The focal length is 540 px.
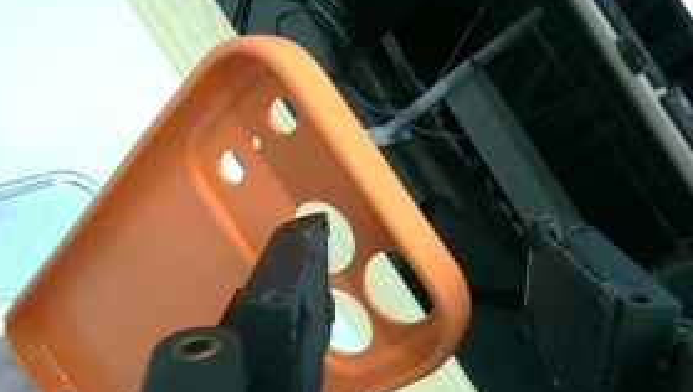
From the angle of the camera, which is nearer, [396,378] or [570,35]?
[396,378]

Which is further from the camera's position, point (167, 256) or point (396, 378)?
point (167, 256)

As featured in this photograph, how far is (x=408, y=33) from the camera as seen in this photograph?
1820 mm

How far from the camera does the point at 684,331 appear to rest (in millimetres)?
67

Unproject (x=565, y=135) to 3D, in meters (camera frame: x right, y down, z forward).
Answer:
(0.651, -0.181, 1.571)

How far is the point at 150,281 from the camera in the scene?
14.4cm

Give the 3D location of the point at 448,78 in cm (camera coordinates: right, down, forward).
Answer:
(28.6, -32.7, 150.4)

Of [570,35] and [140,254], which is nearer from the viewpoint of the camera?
[140,254]

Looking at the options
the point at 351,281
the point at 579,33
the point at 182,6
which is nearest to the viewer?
the point at 351,281

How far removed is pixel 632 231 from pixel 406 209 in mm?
1669

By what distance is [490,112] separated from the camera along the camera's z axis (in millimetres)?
1497

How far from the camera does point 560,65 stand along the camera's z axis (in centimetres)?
151.5

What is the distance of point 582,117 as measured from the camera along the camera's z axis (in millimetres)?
1534

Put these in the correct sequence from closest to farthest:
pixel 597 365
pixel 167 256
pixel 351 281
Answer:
1. pixel 597 365
2. pixel 351 281
3. pixel 167 256

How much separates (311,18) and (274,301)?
5.873 feet

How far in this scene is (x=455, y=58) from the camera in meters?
1.692

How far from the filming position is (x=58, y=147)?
0.242 metres

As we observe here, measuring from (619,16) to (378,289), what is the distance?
1.084 meters

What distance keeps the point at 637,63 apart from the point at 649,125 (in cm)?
25.4

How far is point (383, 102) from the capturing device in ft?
5.850

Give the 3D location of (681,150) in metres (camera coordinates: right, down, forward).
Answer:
(0.596, -0.082, 0.921)

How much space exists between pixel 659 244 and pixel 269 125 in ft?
5.487

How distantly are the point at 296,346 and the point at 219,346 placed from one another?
0.033ft
